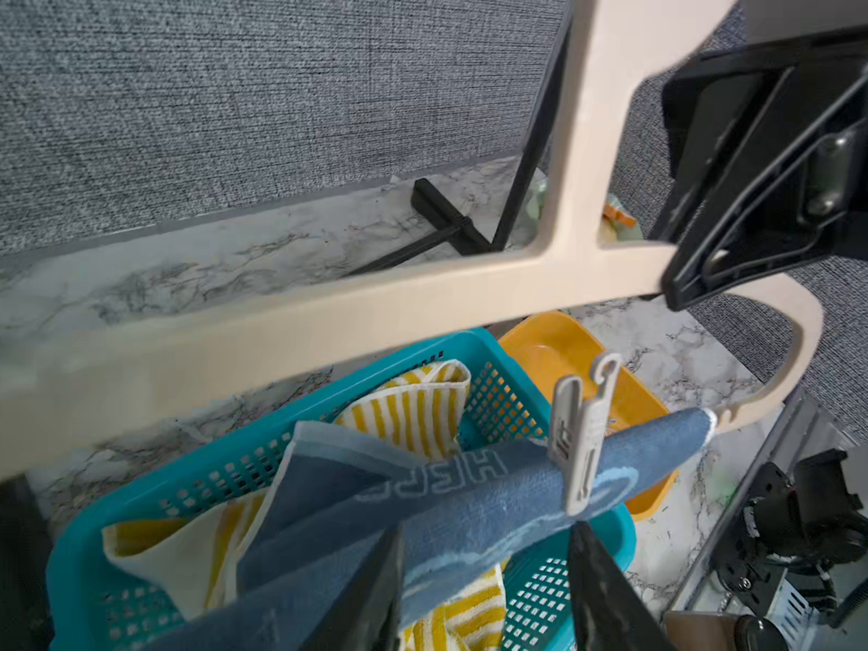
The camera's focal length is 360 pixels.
Within the frame, could more equal-width items be lined up side by side to the left of the smooth off-white plastic clothespin than to its right? Answer in JSON. Answer: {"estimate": "yes"}
If something struck the smooth off-white plastic clothespin on its right as seen in the photo, would the smooth off-white plastic clothespin move toward the edge or the middle of the frame? Answer in JSON. Answer: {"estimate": "the middle"}
